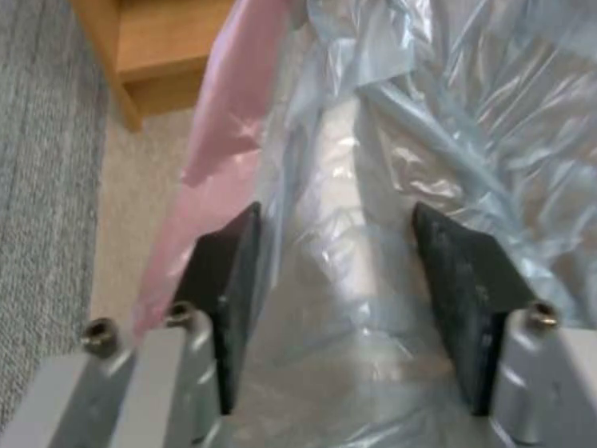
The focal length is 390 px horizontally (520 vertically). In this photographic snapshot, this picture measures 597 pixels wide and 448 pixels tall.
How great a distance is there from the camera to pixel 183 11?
44.1 cm

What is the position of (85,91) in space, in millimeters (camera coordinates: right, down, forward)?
(-273, -127, 499)

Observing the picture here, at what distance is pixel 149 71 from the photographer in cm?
41.7

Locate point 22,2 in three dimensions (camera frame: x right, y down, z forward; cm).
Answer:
(-40.6, -24.5, 57.2)

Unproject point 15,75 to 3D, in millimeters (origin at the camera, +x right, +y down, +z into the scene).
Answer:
(-375, -147, 515)

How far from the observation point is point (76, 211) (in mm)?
431

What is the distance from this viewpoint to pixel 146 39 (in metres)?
0.43

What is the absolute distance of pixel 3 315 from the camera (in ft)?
1.28

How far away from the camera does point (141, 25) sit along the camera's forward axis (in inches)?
17.12

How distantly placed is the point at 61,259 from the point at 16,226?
0.221ft

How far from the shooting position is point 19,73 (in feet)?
1.69

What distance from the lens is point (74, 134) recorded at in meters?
0.47

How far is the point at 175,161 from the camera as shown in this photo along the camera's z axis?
0.45m

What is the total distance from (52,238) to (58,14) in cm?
28.5

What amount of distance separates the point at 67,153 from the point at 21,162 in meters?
0.05

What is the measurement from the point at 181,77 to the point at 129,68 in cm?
5.4

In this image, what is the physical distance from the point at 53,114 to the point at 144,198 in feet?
0.55

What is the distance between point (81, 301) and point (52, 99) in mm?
226
